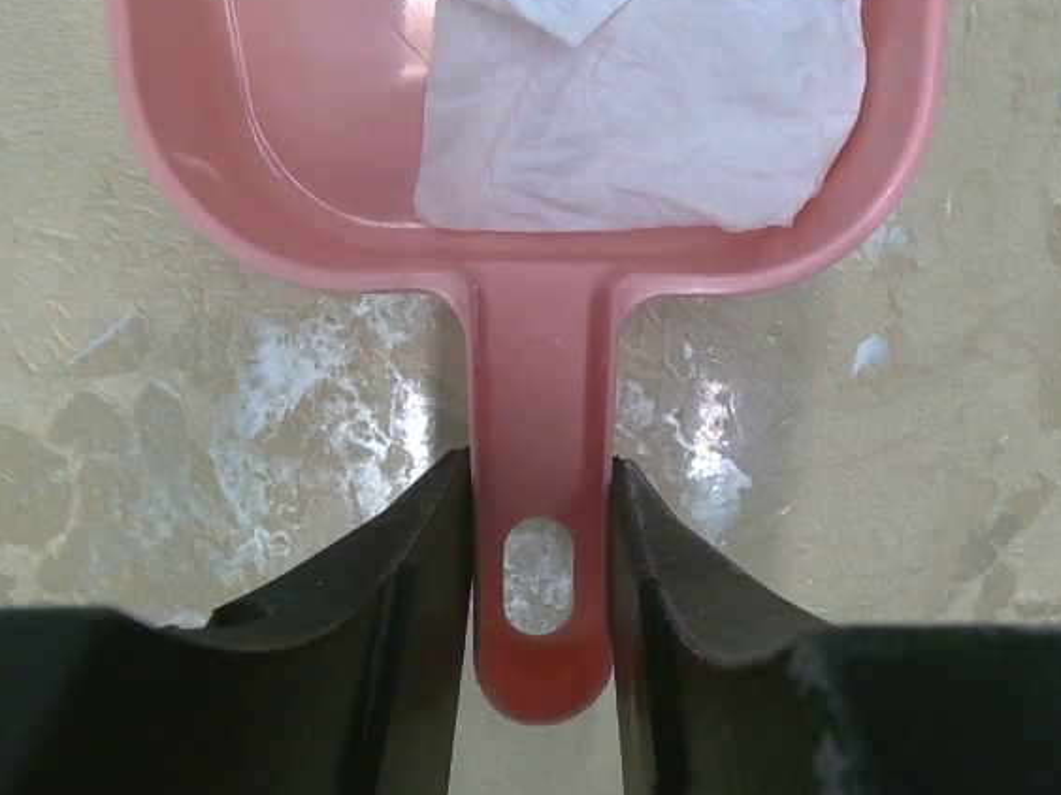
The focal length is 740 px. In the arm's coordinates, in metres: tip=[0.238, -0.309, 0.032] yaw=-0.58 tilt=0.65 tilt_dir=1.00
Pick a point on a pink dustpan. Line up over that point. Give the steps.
Pink dustpan: pixel (272, 42)
Spot straight below the gripper: (542, 475)
Offset right in the picture ~ -0.052 m
Offset up in the picture ~ 0.084 m
Picture right, in the arm's axes = (cos(yaw), sin(yaw)) = (cos(-0.58), sin(-0.58)) = (0.836, -0.548)
Picture up, in the arm's axes = (-sin(yaw), cos(yaw)) = (0.548, 0.836)
Move = offset right * picture right + offset up * picture up = -0.052 * (0.836, -0.548) + 0.084 * (0.548, 0.836) = (0.003, 0.099) m
Goal = tip + move = (0.238, -0.309) + (0.003, 0.099) = (0.241, -0.210) m
Length of the move = sqrt(0.003**2 + 0.099**2) = 0.099 m
Lined up to begin with (within 0.02 m)? 0.099 >= 0.02, so no
